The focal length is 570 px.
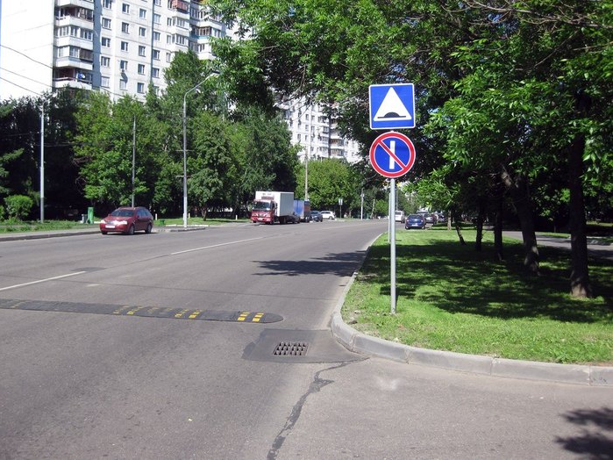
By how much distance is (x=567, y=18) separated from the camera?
778 cm

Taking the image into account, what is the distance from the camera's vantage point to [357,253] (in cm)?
2261

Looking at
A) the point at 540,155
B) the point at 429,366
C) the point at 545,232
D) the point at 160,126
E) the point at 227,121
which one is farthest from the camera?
the point at 227,121

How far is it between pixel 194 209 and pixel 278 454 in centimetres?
6806

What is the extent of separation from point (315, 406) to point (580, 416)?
226 cm

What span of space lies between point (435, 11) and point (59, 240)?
21.5 m

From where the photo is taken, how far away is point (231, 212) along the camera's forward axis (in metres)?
78.5

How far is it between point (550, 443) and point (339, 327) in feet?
12.2

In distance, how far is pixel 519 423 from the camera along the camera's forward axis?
473cm

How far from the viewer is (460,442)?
434 centimetres

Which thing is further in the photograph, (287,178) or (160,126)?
(287,178)

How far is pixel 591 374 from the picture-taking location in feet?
18.9

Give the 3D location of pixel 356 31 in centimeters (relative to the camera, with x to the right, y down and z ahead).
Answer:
(95, -378, 1088)

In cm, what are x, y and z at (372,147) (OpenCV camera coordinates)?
(101, -126, 878)

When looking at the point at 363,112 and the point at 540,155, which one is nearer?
the point at 540,155

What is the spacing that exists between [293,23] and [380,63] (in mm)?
2516

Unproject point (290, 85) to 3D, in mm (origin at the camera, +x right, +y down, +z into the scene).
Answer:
(-372, -3402, 13476)

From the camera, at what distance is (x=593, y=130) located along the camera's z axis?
6.87 metres

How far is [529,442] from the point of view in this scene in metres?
4.34

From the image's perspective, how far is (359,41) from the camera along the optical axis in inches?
423

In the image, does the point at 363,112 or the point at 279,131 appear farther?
the point at 279,131

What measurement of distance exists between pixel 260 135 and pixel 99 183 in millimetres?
24622

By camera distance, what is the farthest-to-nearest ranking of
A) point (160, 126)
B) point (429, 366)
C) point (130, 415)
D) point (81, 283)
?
point (160, 126) → point (81, 283) → point (429, 366) → point (130, 415)
